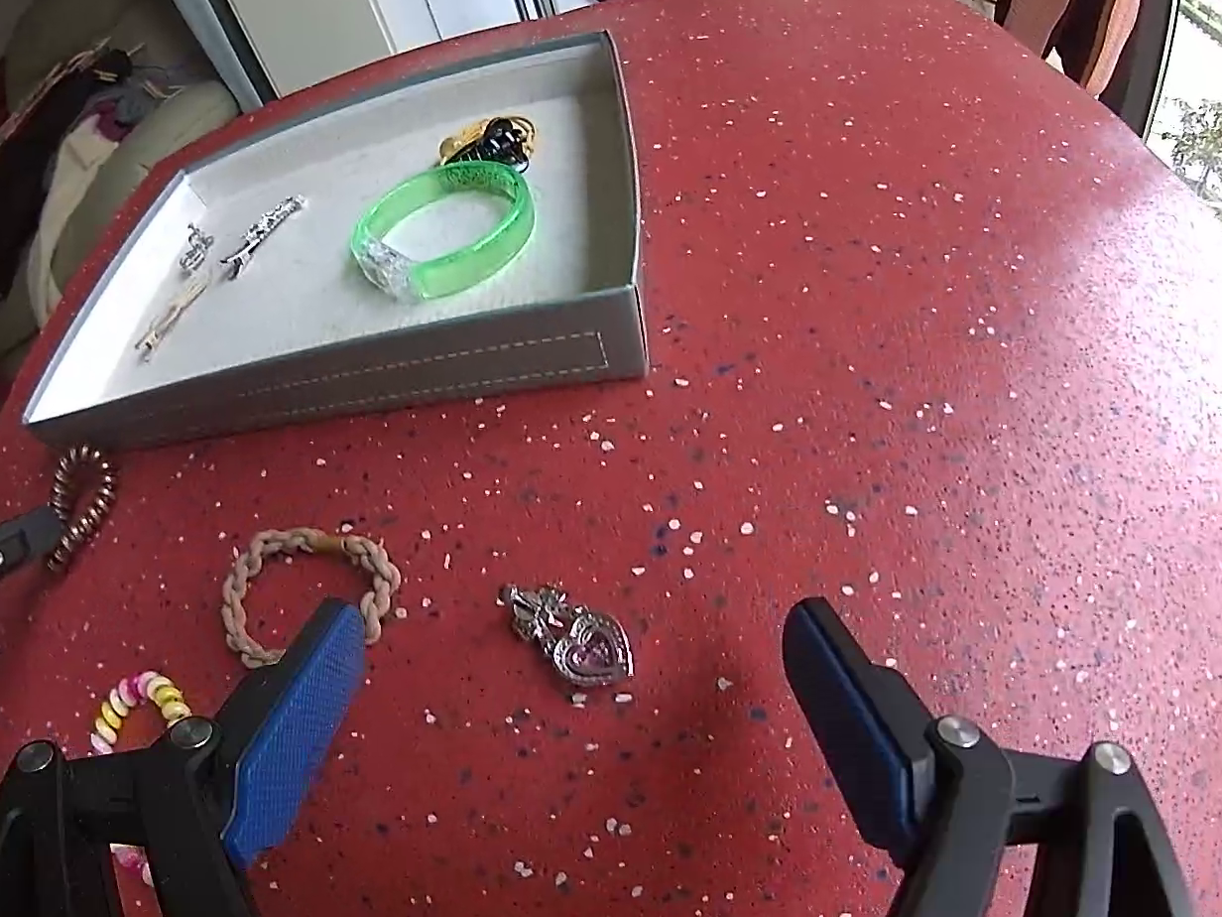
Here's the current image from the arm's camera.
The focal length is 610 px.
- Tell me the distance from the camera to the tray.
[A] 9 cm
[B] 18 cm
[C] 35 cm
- B
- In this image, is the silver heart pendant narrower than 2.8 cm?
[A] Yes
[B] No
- A
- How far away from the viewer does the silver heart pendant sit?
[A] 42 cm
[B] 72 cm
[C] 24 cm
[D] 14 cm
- D
